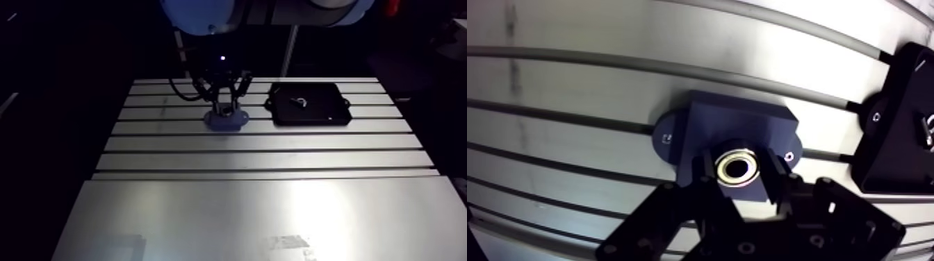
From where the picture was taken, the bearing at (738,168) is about 18 centimetres away.
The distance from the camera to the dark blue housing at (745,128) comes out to 18 centimetres.
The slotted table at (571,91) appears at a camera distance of 18 centimetres.
